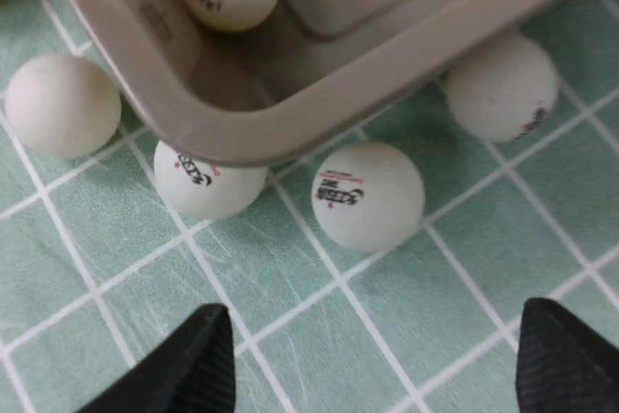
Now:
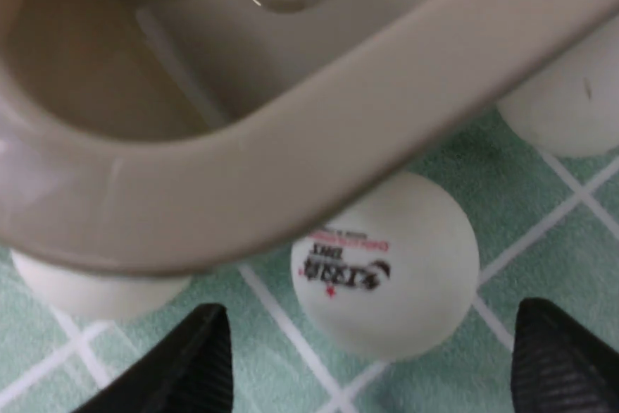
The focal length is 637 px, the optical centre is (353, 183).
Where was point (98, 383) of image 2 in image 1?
[196, 259]
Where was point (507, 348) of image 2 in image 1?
[447, 259]
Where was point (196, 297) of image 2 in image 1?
[256, 215]
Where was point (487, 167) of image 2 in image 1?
[447, 146]
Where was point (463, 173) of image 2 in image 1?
[431, 149]
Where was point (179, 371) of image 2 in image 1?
on the gripper
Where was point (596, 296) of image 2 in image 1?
[509, 232]
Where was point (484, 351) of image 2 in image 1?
[432, 260]
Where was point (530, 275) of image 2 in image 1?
[467, 216]
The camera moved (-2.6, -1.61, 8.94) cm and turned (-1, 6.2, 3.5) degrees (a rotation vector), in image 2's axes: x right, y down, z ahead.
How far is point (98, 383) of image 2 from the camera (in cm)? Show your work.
Match in image 1: (196, 259)
Lens distortion: small
Corrected for the turn = (196, 259) rotated by (1, -6.2, -3.5) degrees = (126, 262)
Disparity in y = 262 − 383 = -121 px
Pixels from centre = 262 − 183 = 79 px
Depth = (focal length × move down − pixels from centre × move ahead) / disparity = (637 × (-1.61) − 79 × 8.94) / (-121) = (-1025.57 − 706.26) / (-121) = -1731.83 / (-121) = 14.3 cm
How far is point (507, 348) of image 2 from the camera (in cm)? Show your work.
Match in image 1: (447, 259)
Lens distortion: small
Corrected for the turn = (447, 259) rotated by (1, -6.2, -3.5) degrees = (381, 243)
Disparity in x = 381 − 507 = -126 px
Pixels from centre = 381 − 353 = 28 px
Depth = (focal length × move right − pixels from centre × move ahead) / disparity = (637 × (-2.6) − 28 × 8.94) / (-126) = (-1656.2 − 250.32) / (-126) = -1906.52 / (-126) = 15.1 cm
